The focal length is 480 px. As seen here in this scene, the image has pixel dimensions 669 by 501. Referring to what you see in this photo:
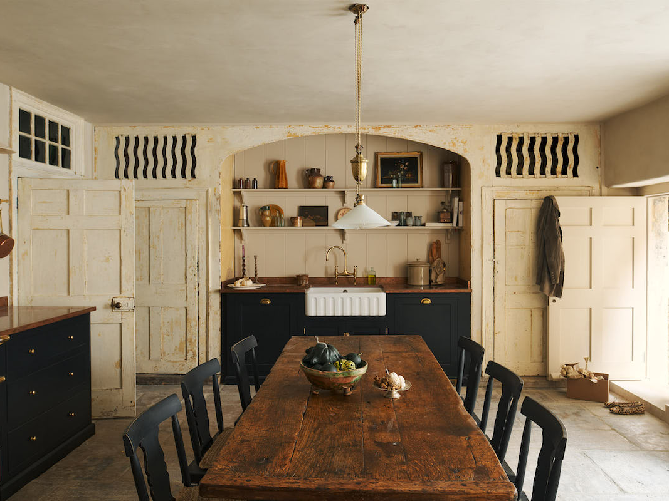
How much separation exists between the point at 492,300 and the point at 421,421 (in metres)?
3.54

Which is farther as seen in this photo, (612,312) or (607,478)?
(612,312)

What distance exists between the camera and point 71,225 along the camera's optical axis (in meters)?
4.21

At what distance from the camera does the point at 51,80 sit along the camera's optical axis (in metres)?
3.90

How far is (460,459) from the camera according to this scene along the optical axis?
1.66 m

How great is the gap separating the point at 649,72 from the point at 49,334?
480 cm

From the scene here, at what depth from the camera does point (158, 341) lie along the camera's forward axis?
540cm

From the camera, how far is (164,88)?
13.5 ft

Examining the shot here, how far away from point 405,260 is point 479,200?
3.84 ft

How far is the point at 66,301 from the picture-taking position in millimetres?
4225

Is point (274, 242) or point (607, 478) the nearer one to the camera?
point (607, 478)

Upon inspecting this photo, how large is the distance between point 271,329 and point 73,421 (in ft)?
6.70

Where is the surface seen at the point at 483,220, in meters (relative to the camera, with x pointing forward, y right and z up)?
(5.27, 1.63, 0.33)

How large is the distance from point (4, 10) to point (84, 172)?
8.88ft

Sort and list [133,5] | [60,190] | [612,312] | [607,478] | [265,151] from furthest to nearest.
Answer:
1. [265,151]
2. [612,312]
3. [60,190]
4. [607,478]
5. [133,5]

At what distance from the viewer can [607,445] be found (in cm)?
367

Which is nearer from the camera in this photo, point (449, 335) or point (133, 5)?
point (133, 5)

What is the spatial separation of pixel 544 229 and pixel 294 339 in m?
3.02

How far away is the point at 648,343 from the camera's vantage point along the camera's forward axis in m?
5.00

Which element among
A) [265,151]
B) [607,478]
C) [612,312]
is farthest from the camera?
[265,151]

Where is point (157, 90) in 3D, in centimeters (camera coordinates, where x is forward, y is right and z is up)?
(416, -150, 136)

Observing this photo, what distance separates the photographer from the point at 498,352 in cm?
529

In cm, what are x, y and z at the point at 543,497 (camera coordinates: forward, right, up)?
(171, 75, -88)
